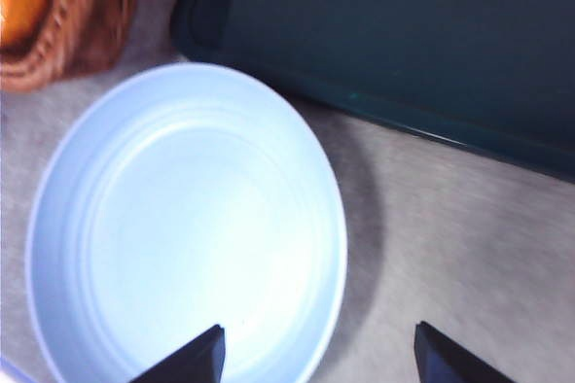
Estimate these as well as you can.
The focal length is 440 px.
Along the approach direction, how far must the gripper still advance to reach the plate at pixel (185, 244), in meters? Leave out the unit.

0.133

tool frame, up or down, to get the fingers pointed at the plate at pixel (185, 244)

down

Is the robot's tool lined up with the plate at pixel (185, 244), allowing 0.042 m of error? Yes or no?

No

